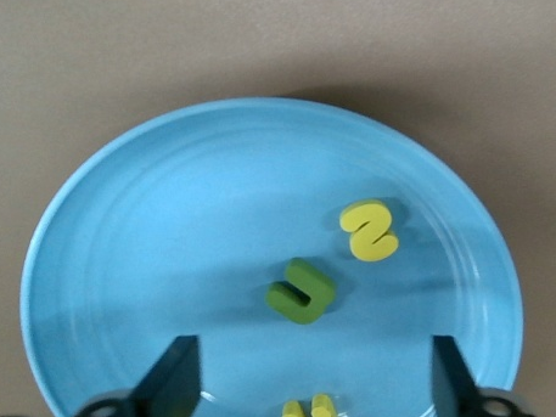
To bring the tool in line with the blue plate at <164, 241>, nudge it left.
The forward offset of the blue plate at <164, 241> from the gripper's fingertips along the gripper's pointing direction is 0.03 metres.
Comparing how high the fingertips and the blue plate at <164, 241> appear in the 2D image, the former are lower.
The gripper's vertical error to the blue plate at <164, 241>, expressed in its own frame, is 0.03 metres up.
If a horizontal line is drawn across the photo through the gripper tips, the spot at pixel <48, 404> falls below it.
